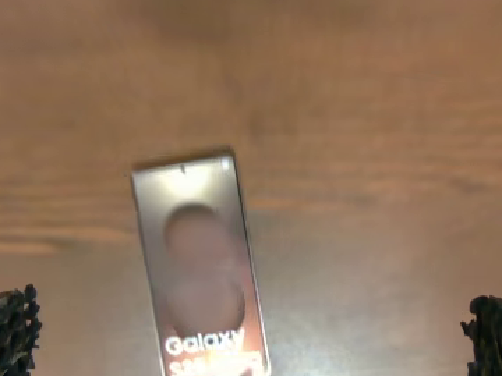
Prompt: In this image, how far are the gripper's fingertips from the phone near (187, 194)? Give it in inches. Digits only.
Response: 9.6

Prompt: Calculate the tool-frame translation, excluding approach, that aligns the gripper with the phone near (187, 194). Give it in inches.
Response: left 2.2 / down 3.8

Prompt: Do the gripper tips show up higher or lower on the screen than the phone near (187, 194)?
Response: lower

